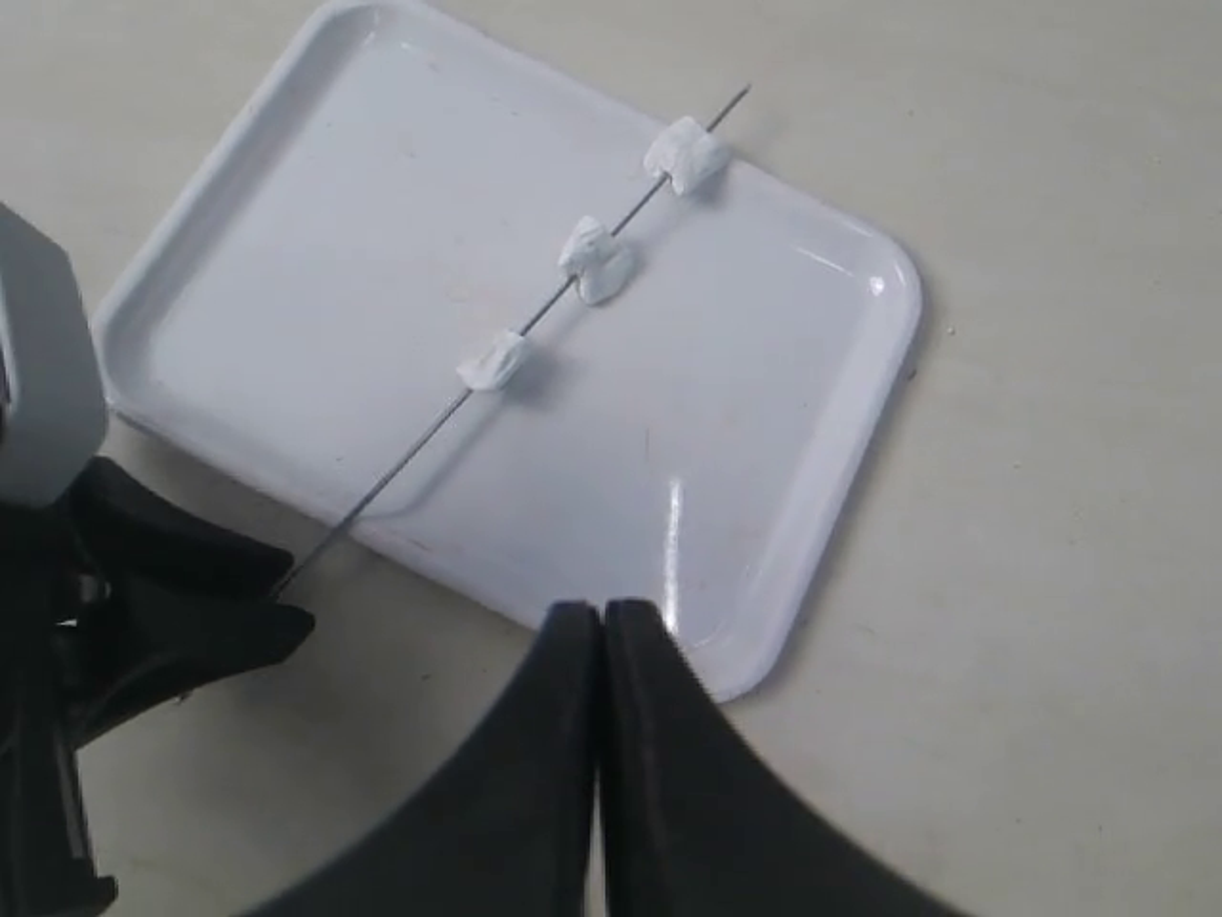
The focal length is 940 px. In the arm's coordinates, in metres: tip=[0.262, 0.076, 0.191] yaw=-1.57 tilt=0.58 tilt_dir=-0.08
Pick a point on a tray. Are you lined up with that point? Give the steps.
Tray: pixel (379, 214)
Going straight down, the gripper lands at: (557, 647)
Error right in the picture ≈ -0.073 m
Error up in the picture ≈ 0.160 m
Picture right, in the arm's axes = (cos(yaw), sin(yaw)) = (cos(-1.57), sin(-1.57)) = (0.001, -1.000)
Picture up, in the arm's axes = (-sin(yaw), cos(yaw)) = (1.000, 0.001)
Move = error right × picture right + error up × picture up = -0.073 × (0.001, -1.000) + 0.160 × (1.000, 0.001) = (0.160, 0.073) m
Target = tip + move = (0.262, 0.076) + (0.160, 0.073) = (0.422, 0.149) m
Length of the move = √(0.160² + 0.073²) = 0.176 m
Lined up (within 0.02 m)? 0.176 ≥ 0.02, so no
